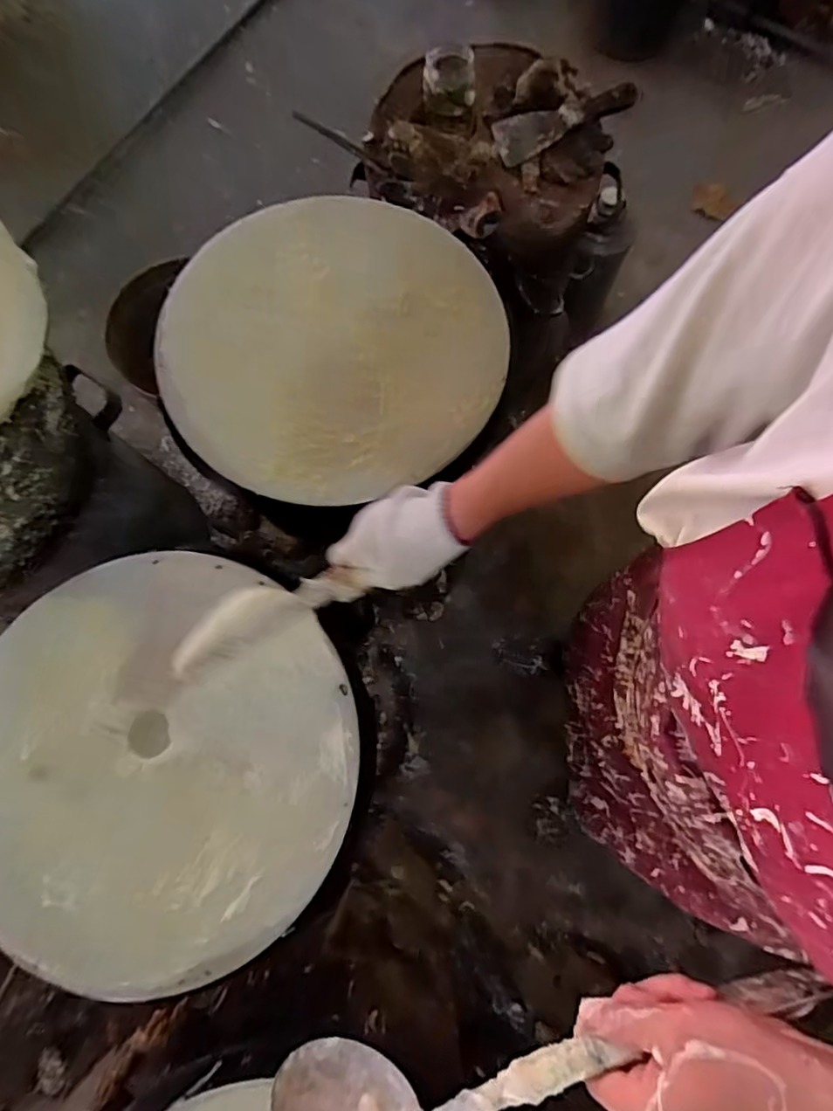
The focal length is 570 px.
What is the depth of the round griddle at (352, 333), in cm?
64.7
